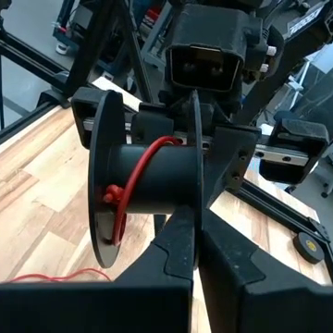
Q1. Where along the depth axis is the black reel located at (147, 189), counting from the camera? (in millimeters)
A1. approx. 118 mm

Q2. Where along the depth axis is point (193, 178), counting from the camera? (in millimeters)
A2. approx. 115 mm

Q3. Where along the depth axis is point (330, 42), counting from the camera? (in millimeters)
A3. approx. 502 mm

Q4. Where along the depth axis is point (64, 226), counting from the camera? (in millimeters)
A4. approx. 421 mm

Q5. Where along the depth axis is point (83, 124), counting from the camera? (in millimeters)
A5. approx. 227 mm

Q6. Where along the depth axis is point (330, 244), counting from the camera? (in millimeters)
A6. approx. 762 mm

